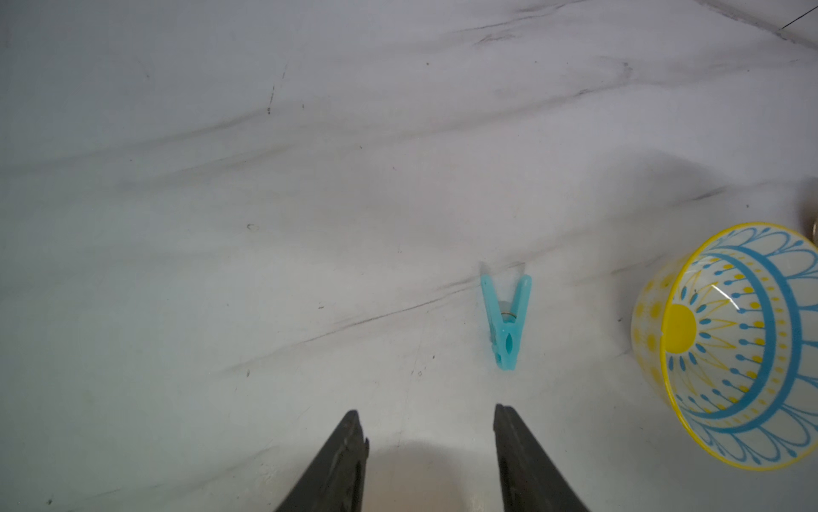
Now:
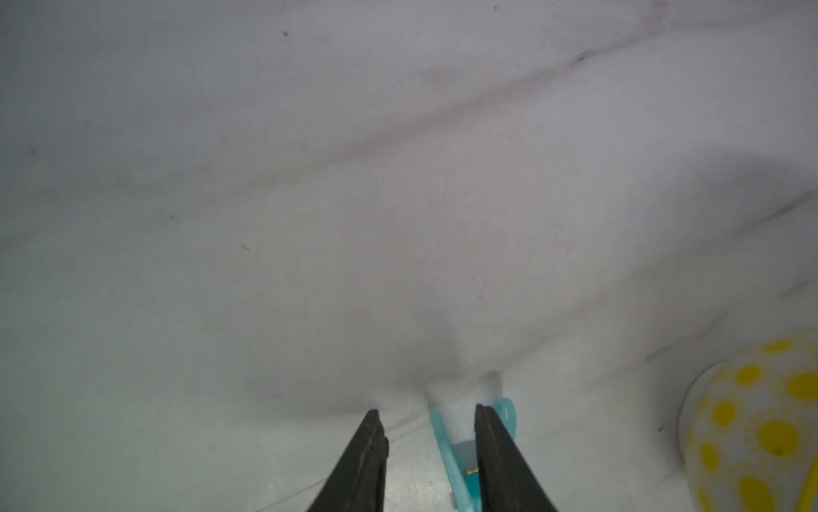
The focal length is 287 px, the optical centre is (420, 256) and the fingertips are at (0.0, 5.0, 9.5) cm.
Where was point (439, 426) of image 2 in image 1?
[487, 286]
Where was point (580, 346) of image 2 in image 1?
[571, 256]
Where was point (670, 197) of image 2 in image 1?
[630, 177]
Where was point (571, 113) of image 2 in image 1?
[573, 122]
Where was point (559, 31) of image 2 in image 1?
[569, 77]
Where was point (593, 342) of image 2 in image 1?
[579, 255]
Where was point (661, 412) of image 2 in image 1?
[620, 309]
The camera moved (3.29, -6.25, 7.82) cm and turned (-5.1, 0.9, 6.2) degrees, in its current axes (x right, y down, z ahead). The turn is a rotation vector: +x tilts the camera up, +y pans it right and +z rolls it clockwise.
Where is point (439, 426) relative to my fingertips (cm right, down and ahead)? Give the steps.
Same point in image 1: (487, 286)
Lens distortion: small
Corrected for the turn = (487, 286) rotated by (5.1, -0.9, -6.2) degrees = (483, 253)
Shift in y = 253 − 426 = -173 px
Pixels from centre = 253 − 256 = -3 px
Depth = (focal length × move down − pixels from centre × move ahead) / shift = (287 × (-6.25) − (-3) × 7.82) / (-173) = (-1793.75 − (-23.46)) / (-173) = -1770.29 / (-173) = 10.2 cm
Right of the camera ≈ 0.7 cm
Down from the camera ≈ 5.6 cm
Offset = (right, down, depth) − fingertips = (0.7, 5.6, 10.2) − (0.0, 5.0, 9.5) = (0.7, 0.6, 0.7) cm
Between the fingers? yes
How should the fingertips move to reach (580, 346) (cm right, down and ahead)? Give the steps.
Same point in image 1: (571, 256)
Lens distortion: small
Corrected for the turn = (571, 256) rotated by (5.1, -0.9, -6.2) degrees = (564, 214)
Shift in y = 214 − 346 = -132 px
Pixels from centre = 214 − 256 = -42 px
Depth = (focal length × move down − pixels from centre × move ahead) / shift = (287 × (-6.25) − (-42) × 7.82) / (-132) = (-1793.75 − (-328.44)) / (-132) = -1465.31 / (-132) = 11.1 cm
Right of the camera ≈ 6.2 cm
Down from the camera ≈ 3.2 cm
Offset = (right, down, depth) − fingertips = (6.2, 3.2, 11.1) − (0.0, 5.0, 9.5) = (6.2, -1.8, 1.6) cm
Between the fingers? no
